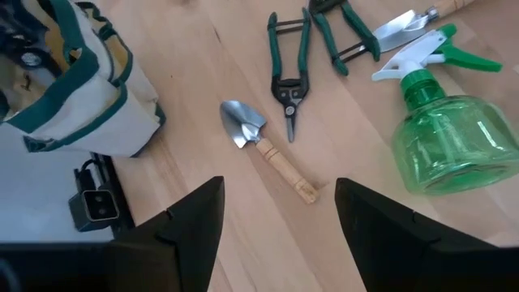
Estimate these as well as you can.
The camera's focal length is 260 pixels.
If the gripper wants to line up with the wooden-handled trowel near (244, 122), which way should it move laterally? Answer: Left
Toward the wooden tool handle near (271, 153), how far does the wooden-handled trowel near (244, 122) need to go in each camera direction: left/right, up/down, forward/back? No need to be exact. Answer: Right by 33 mm / down by 39 mm / back by 26 mm
